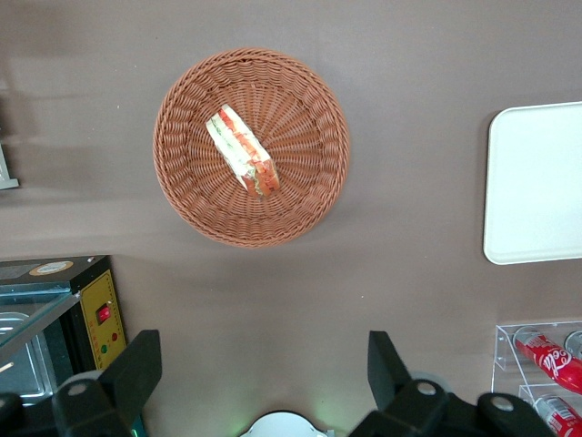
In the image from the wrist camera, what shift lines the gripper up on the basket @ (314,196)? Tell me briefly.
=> About 4.8 centimeters to the right and 2.7 centimeters up.
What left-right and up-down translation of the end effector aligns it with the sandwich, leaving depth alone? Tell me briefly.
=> Jog 5.6 centimeters to the left and 9.5 centimeters up.
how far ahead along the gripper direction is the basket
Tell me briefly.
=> About 41.8 centimeters, forward only.
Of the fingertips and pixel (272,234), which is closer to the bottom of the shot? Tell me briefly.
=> The fingertips are nearer the bottom of the shot than pixel (272,234).
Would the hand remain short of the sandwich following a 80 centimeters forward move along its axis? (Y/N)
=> N
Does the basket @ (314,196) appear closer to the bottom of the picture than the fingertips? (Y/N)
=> N.
